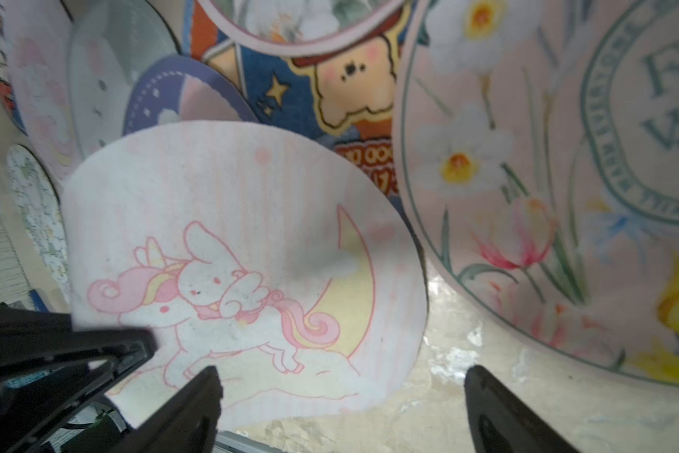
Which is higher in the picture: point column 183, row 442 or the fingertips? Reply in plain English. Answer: In the picture, the fingertips appear higher than point column 183, row 442.
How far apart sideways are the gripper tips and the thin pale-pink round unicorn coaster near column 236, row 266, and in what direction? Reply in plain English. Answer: 5.3 centimetres left, roughly.
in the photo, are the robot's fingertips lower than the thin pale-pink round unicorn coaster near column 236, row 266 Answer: Yes.
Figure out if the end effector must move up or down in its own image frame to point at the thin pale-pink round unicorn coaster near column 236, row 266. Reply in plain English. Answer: Shift up, then it points at the thin pale-pink round unicorn coaster near column 236, row 266.
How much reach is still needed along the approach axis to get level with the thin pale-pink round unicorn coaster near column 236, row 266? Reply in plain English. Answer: Around 4.7 centimetres to go.
